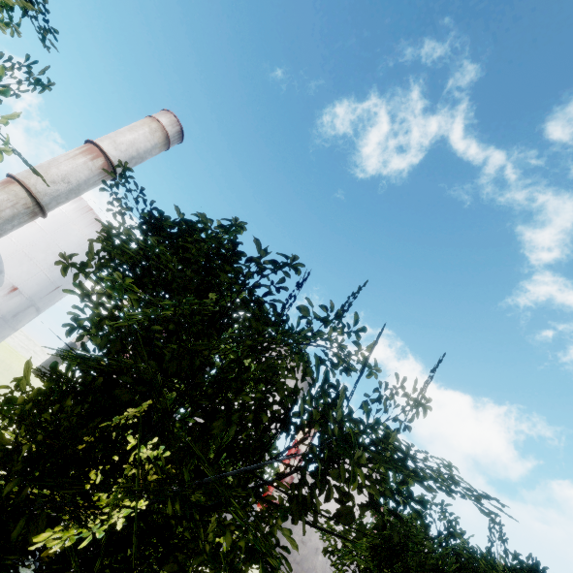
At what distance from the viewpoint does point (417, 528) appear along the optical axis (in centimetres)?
1074

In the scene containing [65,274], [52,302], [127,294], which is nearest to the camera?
[65,274]

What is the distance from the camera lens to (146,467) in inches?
176

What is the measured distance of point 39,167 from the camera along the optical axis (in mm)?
38256

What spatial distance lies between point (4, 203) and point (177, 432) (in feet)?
145

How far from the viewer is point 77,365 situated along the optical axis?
17.2 feet

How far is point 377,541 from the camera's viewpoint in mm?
10183

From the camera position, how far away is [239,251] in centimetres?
338

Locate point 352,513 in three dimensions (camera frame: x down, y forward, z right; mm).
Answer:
(2354, 3210, 680)

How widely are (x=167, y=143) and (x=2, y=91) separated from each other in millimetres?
52486

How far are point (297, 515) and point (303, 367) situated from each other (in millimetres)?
1486

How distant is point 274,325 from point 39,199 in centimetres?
4377

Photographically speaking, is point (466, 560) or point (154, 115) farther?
point (154, 115)

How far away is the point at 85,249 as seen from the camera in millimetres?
74142

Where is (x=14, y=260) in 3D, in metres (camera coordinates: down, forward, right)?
(-5.42, 63.53, -56.69)

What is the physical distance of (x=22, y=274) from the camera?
212 feet

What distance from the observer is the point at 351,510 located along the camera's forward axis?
10.6 feet

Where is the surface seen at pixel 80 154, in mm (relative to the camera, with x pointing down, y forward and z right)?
(-17582, 41059, -27470)

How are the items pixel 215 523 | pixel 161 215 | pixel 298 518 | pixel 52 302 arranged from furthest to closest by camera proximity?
pixel 52 302 > pixel 161 215 > pixel 215 523 > pixel 298 518

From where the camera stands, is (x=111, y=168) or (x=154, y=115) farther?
(x=154, y=115)

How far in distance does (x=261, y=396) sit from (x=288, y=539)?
1946 millimetres

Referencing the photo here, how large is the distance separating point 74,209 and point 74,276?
83991 millimetres

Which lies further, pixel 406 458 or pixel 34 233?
pixel 34 233
